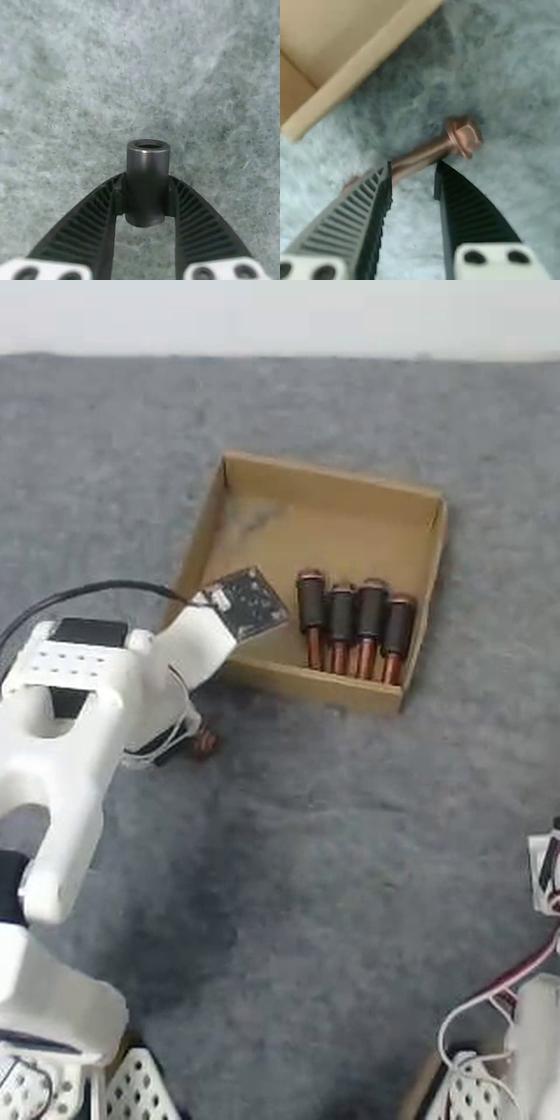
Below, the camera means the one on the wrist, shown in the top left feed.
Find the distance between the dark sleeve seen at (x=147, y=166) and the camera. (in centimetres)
Roughly 11.1 centimetres.
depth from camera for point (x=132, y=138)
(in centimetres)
Depth: 13.5 centimetres.
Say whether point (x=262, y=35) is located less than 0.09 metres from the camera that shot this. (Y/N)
N
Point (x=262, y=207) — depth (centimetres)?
Estimated at 13.9 centimetres.
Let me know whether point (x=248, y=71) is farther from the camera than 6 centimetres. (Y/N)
Y
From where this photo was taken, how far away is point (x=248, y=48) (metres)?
Around 0.134 metres.
